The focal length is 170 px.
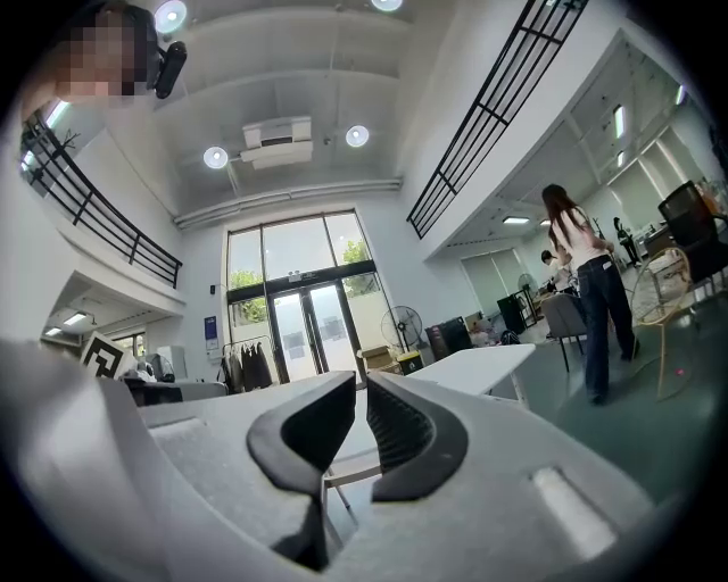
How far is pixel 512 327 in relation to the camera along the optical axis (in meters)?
3.398

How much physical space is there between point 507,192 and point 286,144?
14.533 feet

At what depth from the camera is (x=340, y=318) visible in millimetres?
3552

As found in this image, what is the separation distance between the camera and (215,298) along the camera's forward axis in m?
2.936

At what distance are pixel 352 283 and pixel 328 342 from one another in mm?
1388

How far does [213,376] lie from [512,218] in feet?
22.038

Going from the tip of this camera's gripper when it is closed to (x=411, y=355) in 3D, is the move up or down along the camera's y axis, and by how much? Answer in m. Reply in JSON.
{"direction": "down", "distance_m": 1.058}

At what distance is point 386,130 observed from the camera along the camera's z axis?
138.17 inches

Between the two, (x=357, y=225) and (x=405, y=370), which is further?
(x=357, y=225)

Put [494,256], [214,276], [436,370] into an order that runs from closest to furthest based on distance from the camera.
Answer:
[436,370] < [214,276] < [494,256]

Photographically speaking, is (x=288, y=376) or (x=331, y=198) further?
(x=331, y=198)

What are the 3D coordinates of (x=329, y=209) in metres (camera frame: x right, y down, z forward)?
(-0.812, -2.055, 4.301)

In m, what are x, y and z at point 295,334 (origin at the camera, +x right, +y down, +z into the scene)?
(-1.308, 0.966, 3.290)

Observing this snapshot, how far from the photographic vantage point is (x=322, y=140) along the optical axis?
11.211 ft

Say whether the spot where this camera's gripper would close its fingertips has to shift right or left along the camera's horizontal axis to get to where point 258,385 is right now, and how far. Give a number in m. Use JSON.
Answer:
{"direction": "left", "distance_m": 1.654}

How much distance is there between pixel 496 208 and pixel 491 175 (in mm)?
1257

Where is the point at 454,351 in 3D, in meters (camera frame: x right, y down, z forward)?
(1.626, 1.117, 2.641)

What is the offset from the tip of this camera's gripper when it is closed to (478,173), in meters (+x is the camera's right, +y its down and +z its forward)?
(1.807, -1.786, 1.920)

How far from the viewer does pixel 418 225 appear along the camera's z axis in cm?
407.1

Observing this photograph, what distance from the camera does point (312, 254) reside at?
12.962 ft

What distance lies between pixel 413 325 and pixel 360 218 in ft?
9.383

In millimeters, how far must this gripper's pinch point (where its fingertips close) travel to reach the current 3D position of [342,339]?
3480

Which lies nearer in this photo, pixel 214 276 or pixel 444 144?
pixel 444 144

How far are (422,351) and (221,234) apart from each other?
524.7 cm

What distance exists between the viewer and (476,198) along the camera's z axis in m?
2.227

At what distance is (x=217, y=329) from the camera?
2754mm

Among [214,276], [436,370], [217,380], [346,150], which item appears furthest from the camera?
[346,150]
